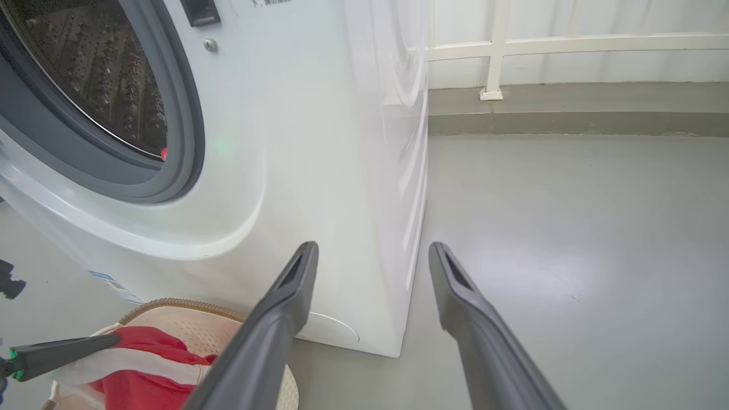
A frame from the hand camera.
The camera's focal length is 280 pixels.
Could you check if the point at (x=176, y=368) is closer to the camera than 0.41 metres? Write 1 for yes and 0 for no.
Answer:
1
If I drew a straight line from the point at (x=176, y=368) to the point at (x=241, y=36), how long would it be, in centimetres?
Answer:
About 31.4 centimetres
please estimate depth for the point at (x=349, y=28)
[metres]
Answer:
About 0.140 metres
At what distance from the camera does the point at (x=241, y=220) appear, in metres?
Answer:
About 0.287 metres
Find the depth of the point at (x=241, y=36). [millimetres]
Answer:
About 149 millimetres
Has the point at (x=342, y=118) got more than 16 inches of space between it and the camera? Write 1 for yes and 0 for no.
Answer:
0
